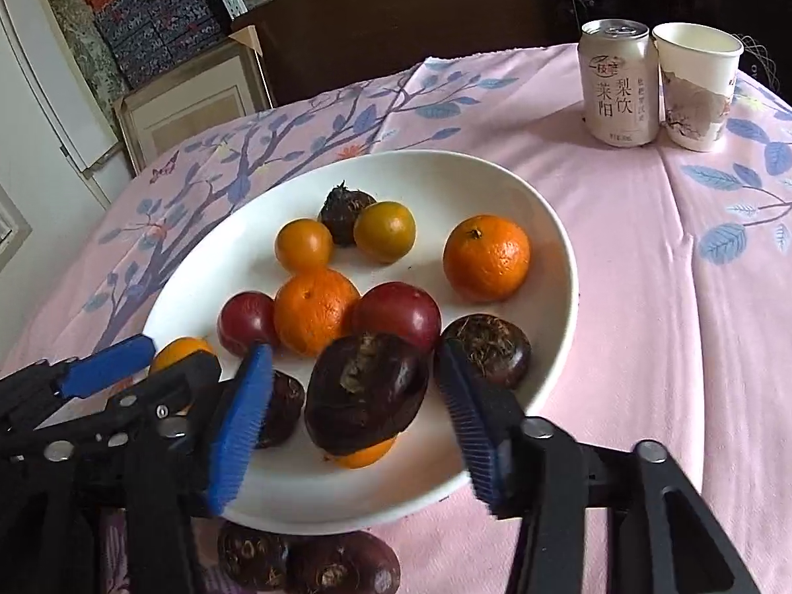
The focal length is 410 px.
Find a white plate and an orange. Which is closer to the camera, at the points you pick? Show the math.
White plate: at (290, 489), depth ≈ 15.5 cm
Orange: at (489, 251), depth ≈ 18.2 cm
Depths: 15.5 < 18.2
Closer: white plate
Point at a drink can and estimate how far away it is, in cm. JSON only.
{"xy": [617, 54], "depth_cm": 21.3}
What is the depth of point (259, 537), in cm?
13.4
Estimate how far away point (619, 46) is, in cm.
21.0
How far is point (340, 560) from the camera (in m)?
0.121
